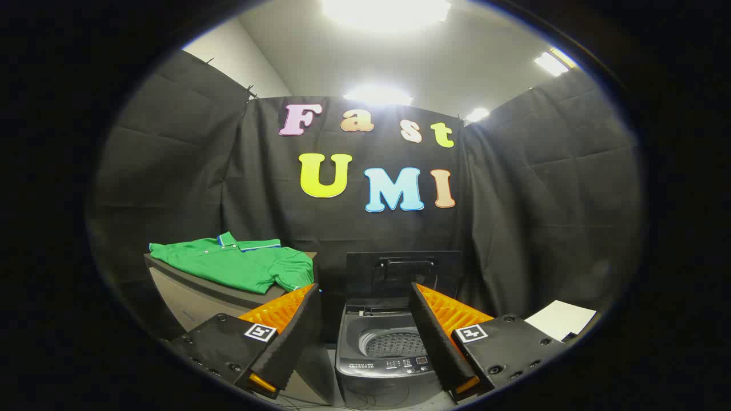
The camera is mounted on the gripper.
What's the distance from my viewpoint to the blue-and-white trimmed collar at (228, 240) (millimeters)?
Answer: 380
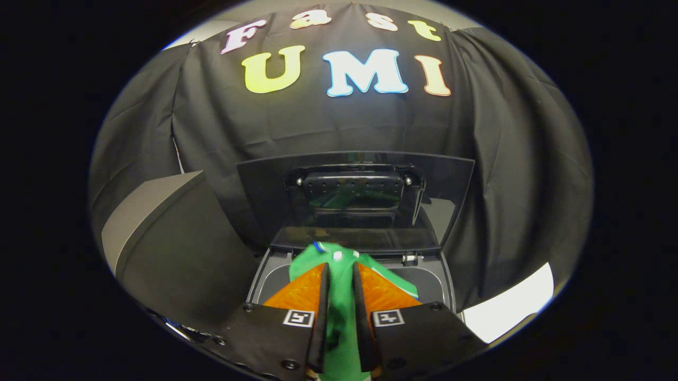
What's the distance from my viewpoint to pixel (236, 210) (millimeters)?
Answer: 865
